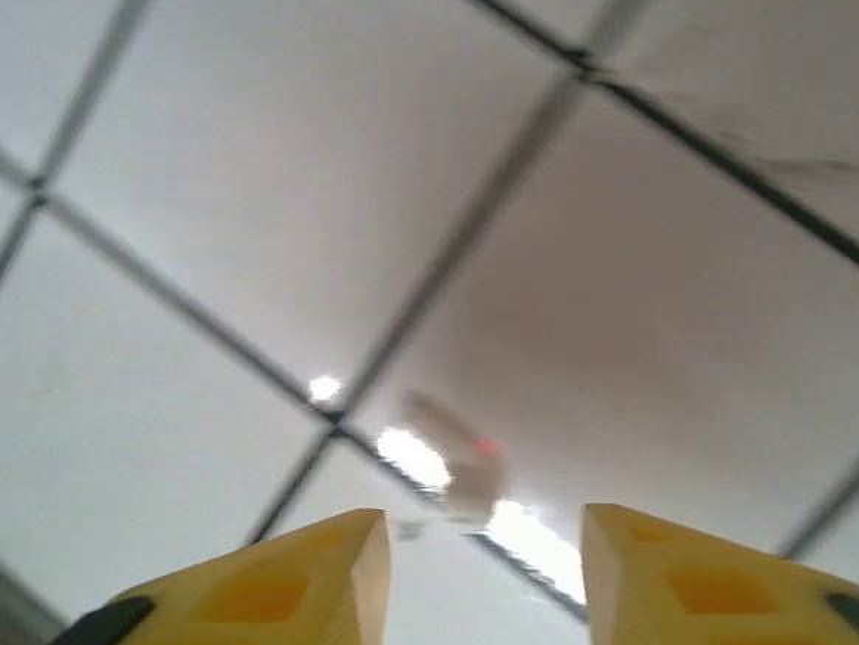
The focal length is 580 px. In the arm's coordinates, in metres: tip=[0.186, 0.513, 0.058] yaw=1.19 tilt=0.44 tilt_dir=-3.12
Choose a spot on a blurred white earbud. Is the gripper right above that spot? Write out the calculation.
Blurred white earbud: pixel (468, 461)
Where the gripper would land: (516, 458)
Gap right in the image: about -0.011 m
Gap up in the image: about -0.001 m
Image right, in the arm's axes = (cos(yaw), sin(yaw)) = (cos(1.19), sin(1.19)) = (0.372, 0.928)
Image up, in the arm's axes = (-sin(yaw), cos(yaw)) = (-0.928, 0.372)
Move = gap right * image right + gap up * image up = -0.011 * (0.372, 0.928) + (-0.001) * (-0.928, 0.372) = (-0.003, -0.011) m
New position = tip + move = (0.186, 0.513) + (-0.003, -0.011) = (0.183, 0.502) m
Length of the move = sqrt((-0.003)^2 + (-0.011)^2) = 0.011 m
Lined up (within 0.02 m)? 0.011 < 0.02, so yes
